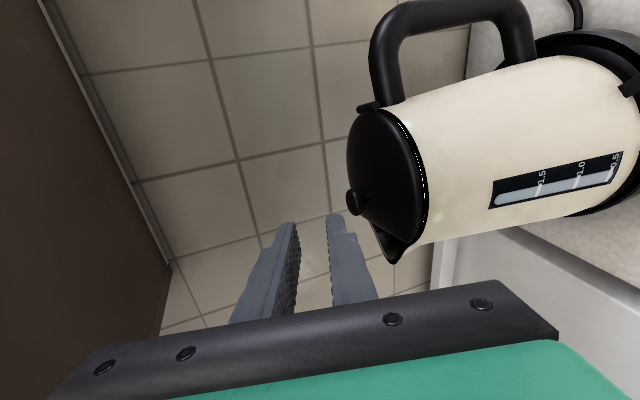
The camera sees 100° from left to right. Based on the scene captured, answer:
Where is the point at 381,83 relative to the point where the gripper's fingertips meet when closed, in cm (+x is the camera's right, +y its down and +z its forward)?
(5.2, -11.4, 2.6)

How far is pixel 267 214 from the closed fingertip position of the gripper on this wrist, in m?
0.193

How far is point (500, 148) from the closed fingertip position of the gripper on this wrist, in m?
0.141

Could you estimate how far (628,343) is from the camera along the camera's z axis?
0.867ft

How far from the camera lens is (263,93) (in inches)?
11.93

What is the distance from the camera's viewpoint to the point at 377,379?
0.049 m

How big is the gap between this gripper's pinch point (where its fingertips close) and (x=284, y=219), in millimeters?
199

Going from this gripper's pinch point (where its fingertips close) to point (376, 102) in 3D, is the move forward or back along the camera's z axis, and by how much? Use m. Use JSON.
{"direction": "forward", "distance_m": 0.021}

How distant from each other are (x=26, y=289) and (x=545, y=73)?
36.5cm

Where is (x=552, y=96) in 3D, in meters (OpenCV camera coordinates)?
(0.170, -0.076, 0.199)

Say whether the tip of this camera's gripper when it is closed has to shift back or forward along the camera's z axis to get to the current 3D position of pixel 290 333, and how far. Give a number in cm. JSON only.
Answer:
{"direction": "back", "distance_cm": 11.8}

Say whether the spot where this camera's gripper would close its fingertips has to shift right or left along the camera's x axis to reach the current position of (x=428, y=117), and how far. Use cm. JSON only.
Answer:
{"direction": "right", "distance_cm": 8.1}

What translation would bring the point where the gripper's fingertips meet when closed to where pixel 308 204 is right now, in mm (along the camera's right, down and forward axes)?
(-12, -17, 196)

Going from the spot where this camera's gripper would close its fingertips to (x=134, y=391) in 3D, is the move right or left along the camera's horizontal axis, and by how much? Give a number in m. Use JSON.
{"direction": "left", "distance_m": 0.035}

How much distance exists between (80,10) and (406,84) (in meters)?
0.340

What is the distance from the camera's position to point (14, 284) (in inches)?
5.21

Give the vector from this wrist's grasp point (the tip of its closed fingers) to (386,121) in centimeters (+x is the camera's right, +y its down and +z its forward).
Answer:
(5.2, -7.9, 0.8)

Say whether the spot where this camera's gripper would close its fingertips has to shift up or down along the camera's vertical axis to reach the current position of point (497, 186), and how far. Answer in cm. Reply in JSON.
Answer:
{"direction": "up", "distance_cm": 3.3}

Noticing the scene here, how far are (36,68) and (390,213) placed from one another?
275 mm

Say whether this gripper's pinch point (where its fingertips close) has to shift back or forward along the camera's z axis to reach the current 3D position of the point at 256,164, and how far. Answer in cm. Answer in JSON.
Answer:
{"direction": "forward", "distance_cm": 14.9}
